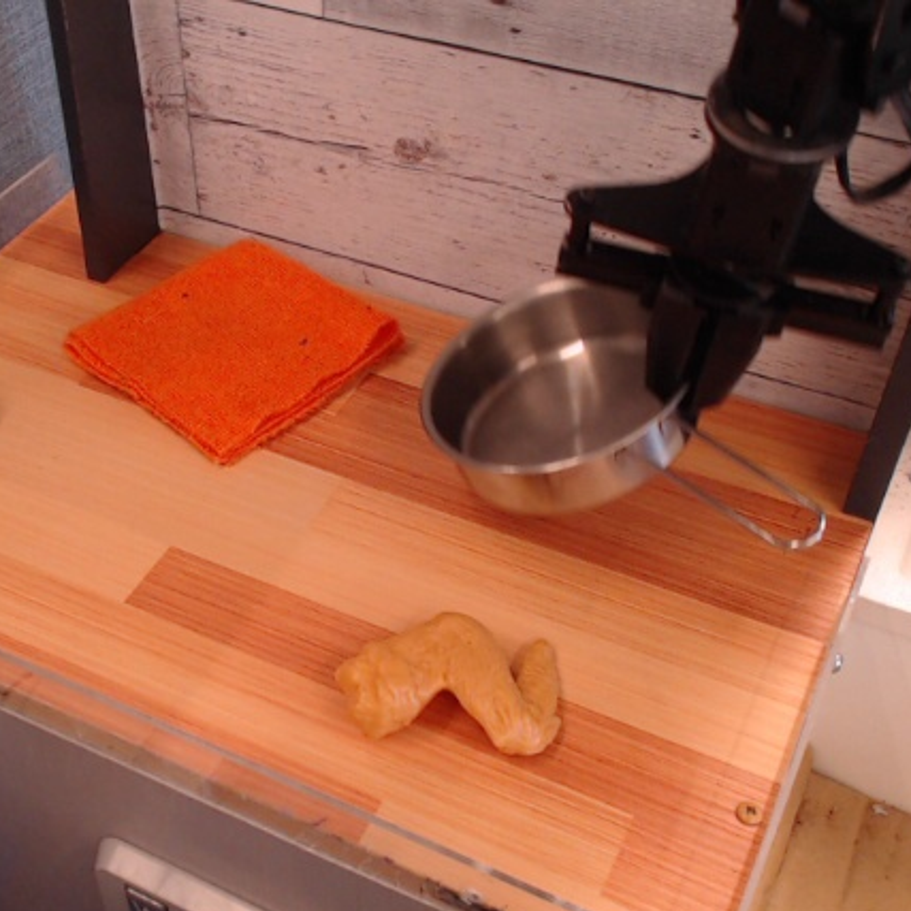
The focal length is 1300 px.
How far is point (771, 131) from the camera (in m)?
0.339
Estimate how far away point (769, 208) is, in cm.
35.9
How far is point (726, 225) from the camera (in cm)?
36.9
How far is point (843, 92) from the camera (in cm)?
32.9
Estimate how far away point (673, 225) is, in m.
0.384
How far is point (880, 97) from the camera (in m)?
0.327
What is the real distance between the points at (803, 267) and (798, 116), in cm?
5.7
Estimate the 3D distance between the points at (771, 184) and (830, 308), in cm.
5.5
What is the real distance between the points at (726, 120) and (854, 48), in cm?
3.6
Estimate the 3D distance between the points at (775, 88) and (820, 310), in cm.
8.3
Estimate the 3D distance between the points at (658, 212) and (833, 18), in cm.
8.4
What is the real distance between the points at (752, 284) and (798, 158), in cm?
6.4
